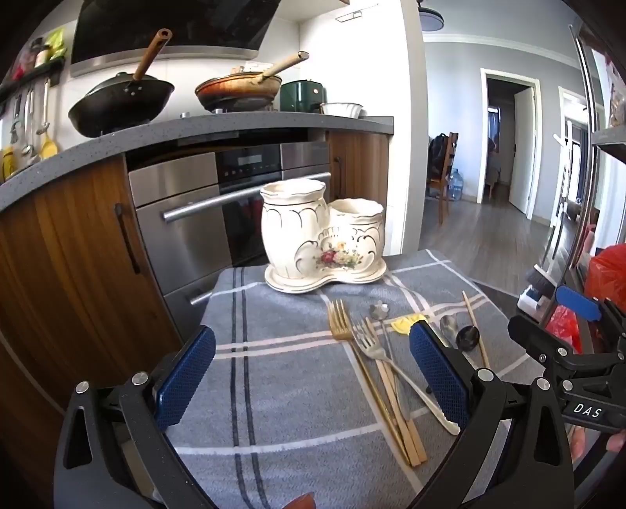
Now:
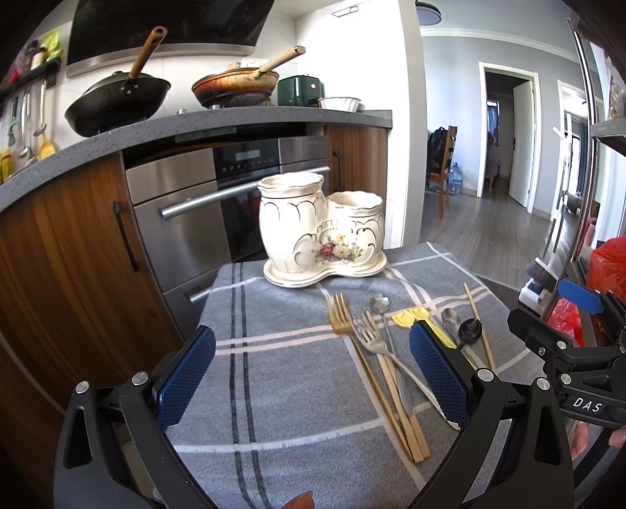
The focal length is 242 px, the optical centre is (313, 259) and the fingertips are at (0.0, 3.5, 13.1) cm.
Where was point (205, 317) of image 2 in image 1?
[205, 321]
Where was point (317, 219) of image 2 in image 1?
[319, 226]
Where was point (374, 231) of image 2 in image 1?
[375, 239]
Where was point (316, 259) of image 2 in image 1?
[317, 266]
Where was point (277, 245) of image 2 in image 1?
[279, 251]
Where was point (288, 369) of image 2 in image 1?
[289, 373]
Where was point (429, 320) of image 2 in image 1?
[428, 324]
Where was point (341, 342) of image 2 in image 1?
[340, 347]
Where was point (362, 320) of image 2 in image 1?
[361, 326]
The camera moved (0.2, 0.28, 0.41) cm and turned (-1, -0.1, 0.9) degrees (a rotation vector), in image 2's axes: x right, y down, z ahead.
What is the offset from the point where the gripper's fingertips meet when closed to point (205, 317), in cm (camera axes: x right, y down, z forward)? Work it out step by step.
In image 1: (205, 321)
Lens distortion: small
Without the rotation = (205, 321) rotated by (1, 0.1, -0.9) degrees = (207, 318)
Disparity in x = 207 - 205 = 2 px, too small to triangulate
Depth by eye: about 29.9 cm
Right of the camera: about -14.7 cm
Down from the camera: about 7.9 cm
Offset = (right, down, depth) - fingertips = (-14.7, 7.9, 29.9) - (0.0, 3.5, 13.1) = (-14.7, 4.4, 16.8) cm
Would the fingertips close on that exact spot? no
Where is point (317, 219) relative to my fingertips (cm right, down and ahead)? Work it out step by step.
In image 1: (319, 226)
Lens distortion: small
Without the rotation = (319, 226) rotated by (1, 0.1, -0.9) degrees = (319, 222)
Disparity in y = 222 - 219 = 3 px, too small to triangulate
Depth by eye: about 29.1 cm
Right of the camera = (x - centre x) * depth / focal length = (317 - 313) * 29.1 / 242 = 0.5 cm
Down from the camera = (y - centre y) * depth / focal length = (219 - 259) * 29.1 / 242 = -4.8 cm
Offset = (right, down, depth) - fingertips = (0.5, -4.8, 29.1) - (0.0, 3.5, 13.1) = (0.5, -8.3, 16.0) cm
Would the fingertips close on that exact spot? no
